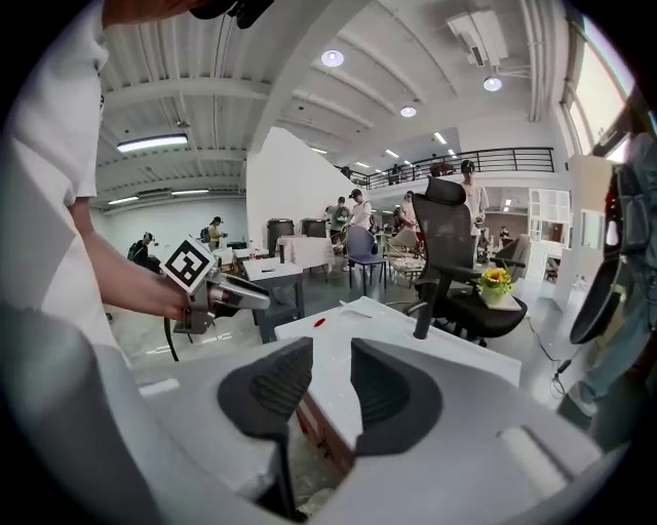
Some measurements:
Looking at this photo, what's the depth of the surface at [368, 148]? 596.0 cm
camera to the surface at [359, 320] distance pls 51.9 cm
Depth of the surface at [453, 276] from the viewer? 54.6 cm
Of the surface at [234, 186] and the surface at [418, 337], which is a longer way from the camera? the surface at [234, 186]
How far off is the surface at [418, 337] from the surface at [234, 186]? 604.2 cm
